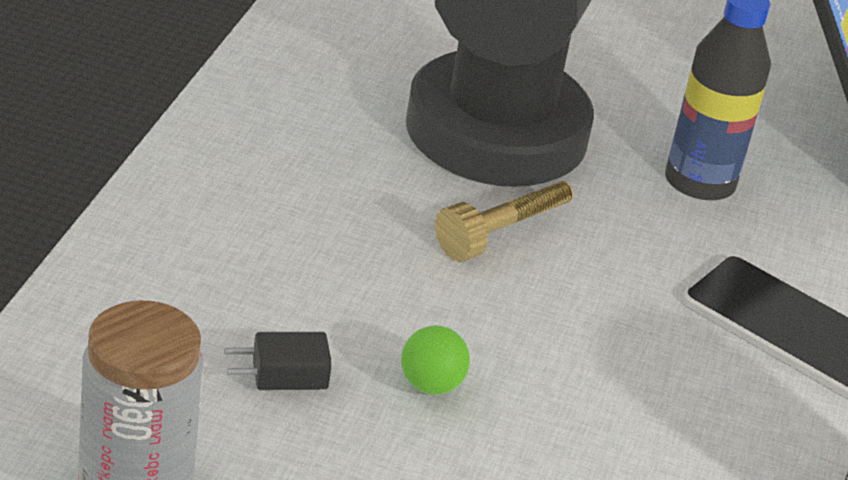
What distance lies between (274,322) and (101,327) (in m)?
0.214

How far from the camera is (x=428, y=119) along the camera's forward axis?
4.704 ft

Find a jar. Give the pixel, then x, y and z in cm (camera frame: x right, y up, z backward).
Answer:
(140, 394), at (-15.1, -8.2, -107.5)

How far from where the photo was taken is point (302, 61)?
153.1cm

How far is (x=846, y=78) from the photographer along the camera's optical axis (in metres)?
1.423

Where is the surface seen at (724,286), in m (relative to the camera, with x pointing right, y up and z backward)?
(0.204, -0.032, -1.366)

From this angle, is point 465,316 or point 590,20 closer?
point 465,316

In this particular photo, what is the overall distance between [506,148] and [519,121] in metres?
0.029

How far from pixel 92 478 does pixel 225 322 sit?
0.187m

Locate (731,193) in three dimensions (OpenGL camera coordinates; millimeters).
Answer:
(224, 34, -1465)

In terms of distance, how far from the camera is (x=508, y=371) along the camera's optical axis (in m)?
1.279

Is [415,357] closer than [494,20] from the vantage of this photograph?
Yes

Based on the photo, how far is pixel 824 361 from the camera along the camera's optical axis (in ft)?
4.318

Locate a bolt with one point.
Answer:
(474, 226)

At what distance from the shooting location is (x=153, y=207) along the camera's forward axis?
1.363 meters

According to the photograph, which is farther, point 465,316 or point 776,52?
point 776,52

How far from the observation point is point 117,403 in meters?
1.077

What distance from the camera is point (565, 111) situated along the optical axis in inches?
57.51

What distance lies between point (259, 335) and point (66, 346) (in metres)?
0.120
